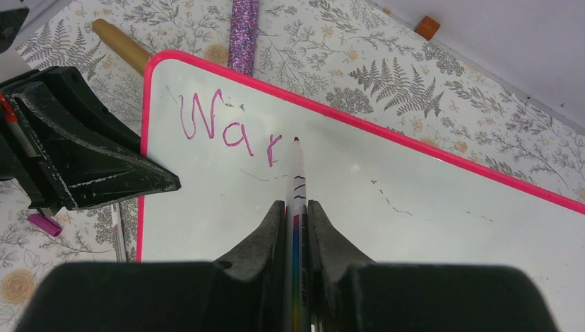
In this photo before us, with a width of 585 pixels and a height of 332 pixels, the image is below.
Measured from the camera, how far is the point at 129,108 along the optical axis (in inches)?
17.75

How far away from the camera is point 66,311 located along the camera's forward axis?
0.030m

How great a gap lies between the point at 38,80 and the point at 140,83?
0.247m

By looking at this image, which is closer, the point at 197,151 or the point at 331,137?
the point at 331,137

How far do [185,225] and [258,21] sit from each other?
0.368 metres

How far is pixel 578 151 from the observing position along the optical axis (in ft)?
1.563

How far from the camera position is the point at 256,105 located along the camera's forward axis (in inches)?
8.62

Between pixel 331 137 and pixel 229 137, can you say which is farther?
pixel 229 137

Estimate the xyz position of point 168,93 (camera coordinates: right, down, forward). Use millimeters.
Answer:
(-93, -54, 230)

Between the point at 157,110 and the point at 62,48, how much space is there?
0.367 metres

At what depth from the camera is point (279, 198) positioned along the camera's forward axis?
251 millimetres

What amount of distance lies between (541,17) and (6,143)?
60.6 cm

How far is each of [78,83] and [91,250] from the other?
0.802ft

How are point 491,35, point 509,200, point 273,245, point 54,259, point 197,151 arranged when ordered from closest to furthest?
point 273,245 < point 509,200 < point 197,151 < point 54,259 < point 491,35

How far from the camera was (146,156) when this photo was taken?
0.261 metres

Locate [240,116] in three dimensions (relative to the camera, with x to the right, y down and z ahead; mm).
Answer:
(-38, -36, 226)

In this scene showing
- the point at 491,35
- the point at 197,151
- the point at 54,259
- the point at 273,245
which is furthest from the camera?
the point at 491,35

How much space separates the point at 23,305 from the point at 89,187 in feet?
0.818

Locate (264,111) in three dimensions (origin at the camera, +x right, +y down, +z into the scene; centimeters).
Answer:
(-2.0, -3.9, 21.9)

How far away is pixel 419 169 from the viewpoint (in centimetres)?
21.2

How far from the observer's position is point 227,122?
0.230 metres

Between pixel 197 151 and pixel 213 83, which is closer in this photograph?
pixel 213 83

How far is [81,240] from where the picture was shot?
0.397 meters
